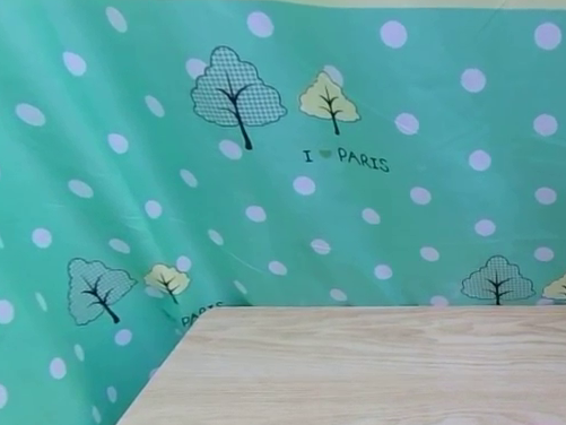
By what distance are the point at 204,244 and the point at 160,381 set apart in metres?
0.215

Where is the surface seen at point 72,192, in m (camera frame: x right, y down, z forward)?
(-0.239, -0.022, 0.764)

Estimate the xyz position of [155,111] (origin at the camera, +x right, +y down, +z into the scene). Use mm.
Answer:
(-140, -129, 728)

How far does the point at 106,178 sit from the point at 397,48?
1.352 ft

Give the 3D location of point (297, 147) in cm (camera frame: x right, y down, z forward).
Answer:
(1.9, -8.8, 69.3)

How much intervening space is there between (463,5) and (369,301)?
0.463m

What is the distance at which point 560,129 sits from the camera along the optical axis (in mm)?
540

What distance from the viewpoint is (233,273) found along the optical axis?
85.1 cm

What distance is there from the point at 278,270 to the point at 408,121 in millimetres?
331

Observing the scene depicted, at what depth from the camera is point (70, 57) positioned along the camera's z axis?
0.716 metres

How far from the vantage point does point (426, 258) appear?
2.311 feet

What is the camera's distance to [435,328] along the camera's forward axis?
69.5 centimetres

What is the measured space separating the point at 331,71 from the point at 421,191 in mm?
179

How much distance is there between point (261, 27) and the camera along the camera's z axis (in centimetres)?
63.8

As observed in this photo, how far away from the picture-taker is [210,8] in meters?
0.634

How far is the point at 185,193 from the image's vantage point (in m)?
0.794

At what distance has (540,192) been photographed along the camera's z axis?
1.944 feet
